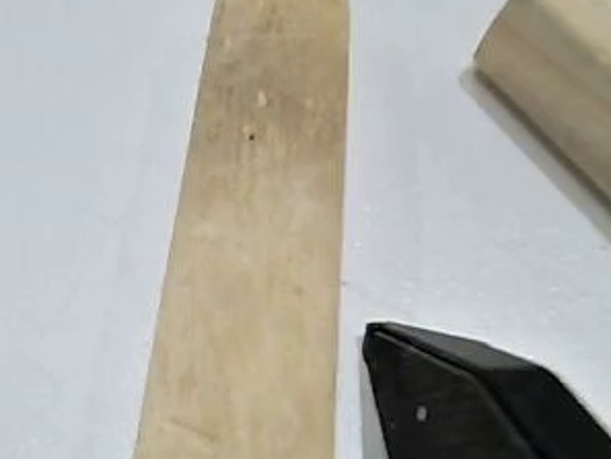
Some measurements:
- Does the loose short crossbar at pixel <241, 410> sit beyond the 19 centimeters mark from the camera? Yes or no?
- no
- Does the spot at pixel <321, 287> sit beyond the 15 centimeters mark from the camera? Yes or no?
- no
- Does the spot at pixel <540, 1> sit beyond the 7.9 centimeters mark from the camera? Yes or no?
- yes
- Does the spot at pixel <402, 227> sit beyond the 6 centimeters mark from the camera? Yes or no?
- yes
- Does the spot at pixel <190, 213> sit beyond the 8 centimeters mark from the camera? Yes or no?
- yes
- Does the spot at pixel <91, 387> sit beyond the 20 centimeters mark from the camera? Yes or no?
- no
